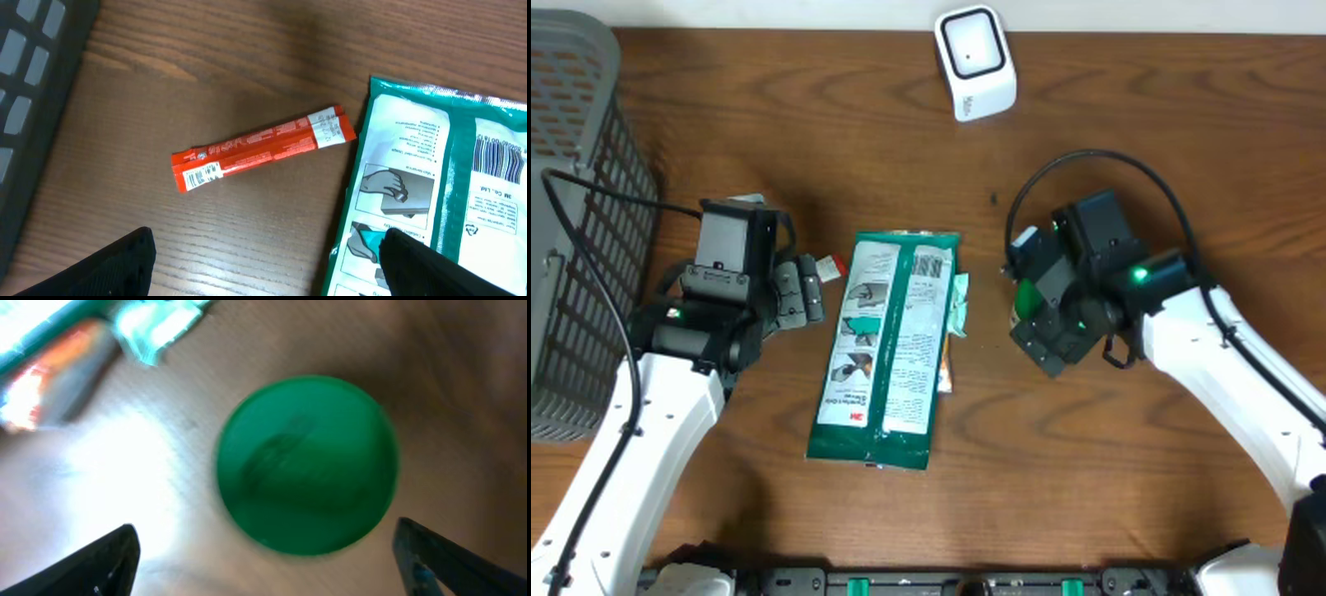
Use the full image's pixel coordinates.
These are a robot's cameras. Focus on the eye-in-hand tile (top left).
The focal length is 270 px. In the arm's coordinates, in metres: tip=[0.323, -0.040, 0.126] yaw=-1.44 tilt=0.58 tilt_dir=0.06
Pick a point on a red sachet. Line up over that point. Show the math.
Red sachet: pixel (263, 148)
Going straight down, the gripper lands at: (255, 206)
Error right in the picture ~ 0.006 m
Error up in the picture ~ 0.050 m
Picture right, in the arm's axes = (cos(yaw), sin(yaw)) = (cos(-1.44), sin(-1.44)) = (0.130, -0.991)
Picture up, in the arm's axes = (-sin(yaw), cos(yaw)) = (0.991, 0.130)
Move = error right * picture right + error up * picture up = 0.006 * (0.130, -0.991) + 0.050 * (0.991, 0.130) = (0.050, 0.001) m
Target = tip + move = (0.323, -0.040) + (0.050, 0.001) = (0.373, -0.039) m
Length of the move = sqrt(0.050**2 + 0.001**2) = 0.050 m
Lined up already (within 0.02 m)? 0.050 >= 0.02, so no
